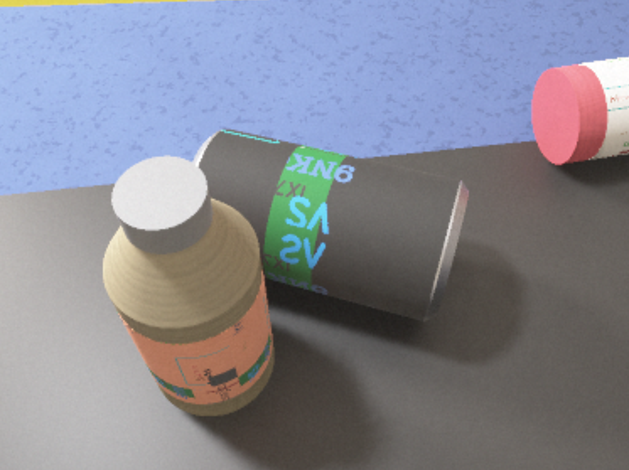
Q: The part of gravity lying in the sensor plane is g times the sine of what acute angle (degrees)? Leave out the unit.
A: 36
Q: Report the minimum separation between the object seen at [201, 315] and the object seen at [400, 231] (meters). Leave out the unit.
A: 0.007
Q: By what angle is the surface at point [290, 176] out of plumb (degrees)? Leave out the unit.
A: 84
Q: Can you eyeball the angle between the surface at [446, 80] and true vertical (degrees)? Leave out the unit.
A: 90
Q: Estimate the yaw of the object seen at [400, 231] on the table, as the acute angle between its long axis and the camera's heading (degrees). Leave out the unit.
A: 71
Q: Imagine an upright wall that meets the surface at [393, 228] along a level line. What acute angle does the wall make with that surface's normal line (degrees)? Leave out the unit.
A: 28
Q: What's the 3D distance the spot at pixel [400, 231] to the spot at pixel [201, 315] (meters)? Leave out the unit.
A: 0.094
